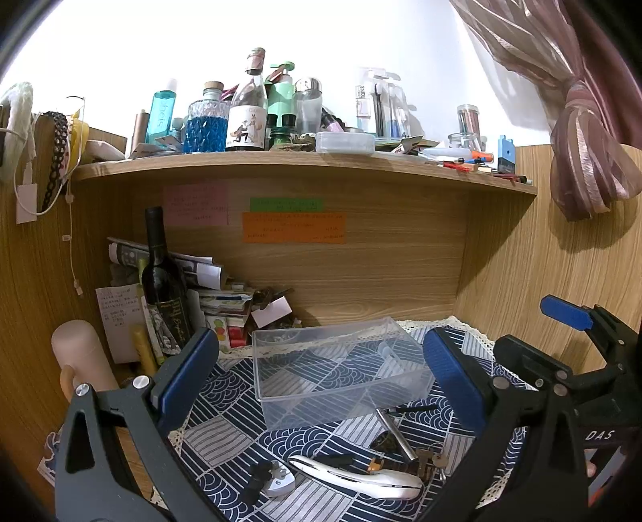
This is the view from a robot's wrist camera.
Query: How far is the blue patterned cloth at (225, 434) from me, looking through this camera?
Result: Depth: 250mm.
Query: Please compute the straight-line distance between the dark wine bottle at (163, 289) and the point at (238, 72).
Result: Best guess: 462mm.
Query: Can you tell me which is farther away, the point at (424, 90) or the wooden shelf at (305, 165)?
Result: The point at (424, 90), it's more distant.
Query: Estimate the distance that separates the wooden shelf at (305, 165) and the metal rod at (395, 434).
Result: 354mm or so.
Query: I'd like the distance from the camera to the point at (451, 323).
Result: It's about 538mm away.
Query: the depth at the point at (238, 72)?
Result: Roughly 398mm.
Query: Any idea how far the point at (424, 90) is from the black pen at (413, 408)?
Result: Around 669mm, point to point.
